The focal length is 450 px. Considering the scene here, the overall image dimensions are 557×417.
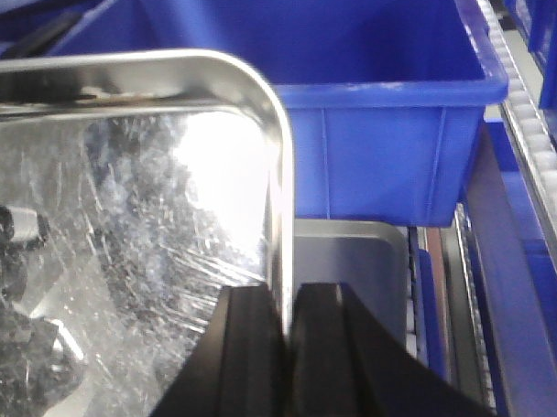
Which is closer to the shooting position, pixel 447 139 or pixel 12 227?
pixel 12 227

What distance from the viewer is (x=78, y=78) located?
17.5cm

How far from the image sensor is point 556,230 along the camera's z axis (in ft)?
1.35

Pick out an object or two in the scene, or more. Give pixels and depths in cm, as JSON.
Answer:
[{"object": "roller rail", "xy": [534, 133], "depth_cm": 55.6}]

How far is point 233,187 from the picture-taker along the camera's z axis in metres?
0.17

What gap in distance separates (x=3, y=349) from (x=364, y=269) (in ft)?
1.08

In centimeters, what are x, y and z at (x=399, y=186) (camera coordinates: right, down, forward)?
(11.4, -2.1, 42.7)

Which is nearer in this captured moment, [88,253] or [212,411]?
[212,411]

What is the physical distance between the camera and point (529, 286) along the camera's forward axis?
1.122 ft

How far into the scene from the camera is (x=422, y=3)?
23.78 inches

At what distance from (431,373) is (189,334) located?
0.368ft

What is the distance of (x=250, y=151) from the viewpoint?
170mm

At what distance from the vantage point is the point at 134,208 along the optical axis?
0.18m

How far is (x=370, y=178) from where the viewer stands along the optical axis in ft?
1.38

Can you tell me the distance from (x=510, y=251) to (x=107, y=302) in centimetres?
32.3

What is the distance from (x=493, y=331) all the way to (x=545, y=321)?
1.76 inches

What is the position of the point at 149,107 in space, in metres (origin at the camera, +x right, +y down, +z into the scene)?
(-0.052, -0.041, 0.181)

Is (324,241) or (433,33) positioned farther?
(433,33)
